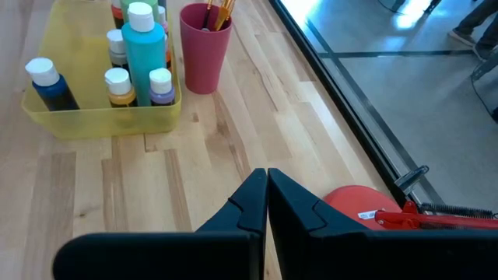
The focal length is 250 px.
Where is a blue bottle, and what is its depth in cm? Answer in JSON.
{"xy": [142, 31], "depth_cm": 29.5}
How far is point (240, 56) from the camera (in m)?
0.53
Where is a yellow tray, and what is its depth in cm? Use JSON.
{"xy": [80, 20], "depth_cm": 45.3}
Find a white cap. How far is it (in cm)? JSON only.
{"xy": [40, 68], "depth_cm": 28.6}
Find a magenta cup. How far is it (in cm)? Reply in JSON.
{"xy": [205, 43], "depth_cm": 36.0}
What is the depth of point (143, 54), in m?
0.31
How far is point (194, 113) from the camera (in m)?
0.42
